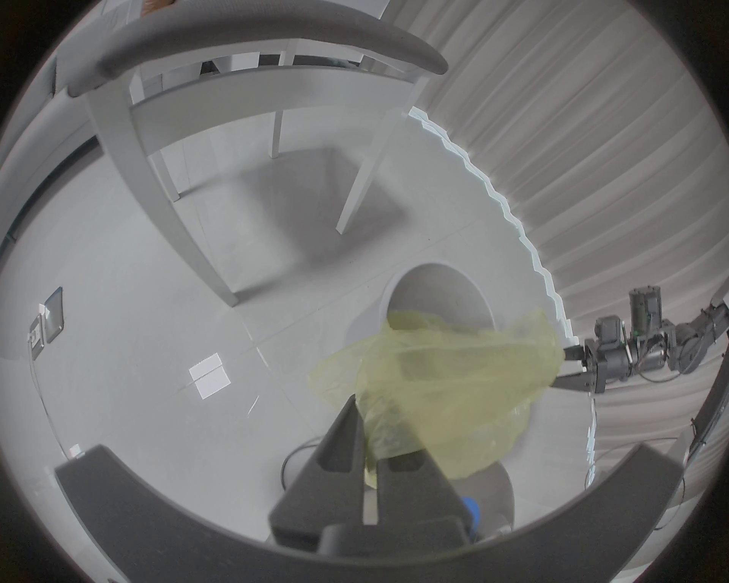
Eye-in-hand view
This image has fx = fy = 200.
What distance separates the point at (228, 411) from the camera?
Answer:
Around 30.3 centimetres.
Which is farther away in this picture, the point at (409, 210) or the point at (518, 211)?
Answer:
The point at (518, 211).
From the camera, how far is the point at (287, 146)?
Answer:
Around 57.6 centimetres.
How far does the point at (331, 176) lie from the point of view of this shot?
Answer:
Around 59.0 centimetres.
